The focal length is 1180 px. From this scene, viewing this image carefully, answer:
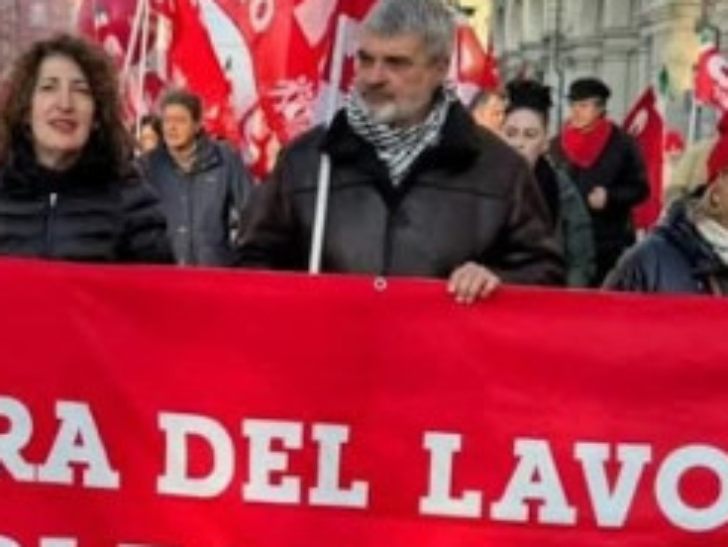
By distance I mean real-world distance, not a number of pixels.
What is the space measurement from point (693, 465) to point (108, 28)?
6706 millimetres

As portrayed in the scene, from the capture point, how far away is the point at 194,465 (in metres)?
2.97

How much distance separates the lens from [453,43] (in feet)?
10.4

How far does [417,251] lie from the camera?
323 cm

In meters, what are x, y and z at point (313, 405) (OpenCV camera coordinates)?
(-0.13, 0.33, 2.98)

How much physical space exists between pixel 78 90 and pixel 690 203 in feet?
5.79

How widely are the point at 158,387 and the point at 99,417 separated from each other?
0.56ft

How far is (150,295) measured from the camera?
295cm

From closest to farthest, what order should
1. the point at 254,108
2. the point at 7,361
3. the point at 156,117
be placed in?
the point at 7,361, the point at 254,108, the point at 156,117

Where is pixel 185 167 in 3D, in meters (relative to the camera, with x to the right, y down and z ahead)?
(-1.04, -0.61, 6.75)

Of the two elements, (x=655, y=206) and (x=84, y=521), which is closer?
(x=84, y=521)

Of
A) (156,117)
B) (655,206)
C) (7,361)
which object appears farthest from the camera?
(655,206)

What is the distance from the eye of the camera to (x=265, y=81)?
209 inches

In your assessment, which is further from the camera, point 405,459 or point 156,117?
point 156,117

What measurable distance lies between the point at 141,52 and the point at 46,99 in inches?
101

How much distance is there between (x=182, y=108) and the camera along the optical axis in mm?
6305

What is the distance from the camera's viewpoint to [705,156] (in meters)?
3.89

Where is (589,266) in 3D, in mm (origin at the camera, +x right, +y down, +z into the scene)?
(1315, -41, 7237)

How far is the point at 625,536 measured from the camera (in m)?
3.06

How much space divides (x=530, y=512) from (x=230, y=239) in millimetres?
4153

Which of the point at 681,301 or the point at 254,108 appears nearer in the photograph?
the point at 681,301

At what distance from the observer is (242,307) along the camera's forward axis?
2.95 m

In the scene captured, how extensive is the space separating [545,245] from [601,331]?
388 mm
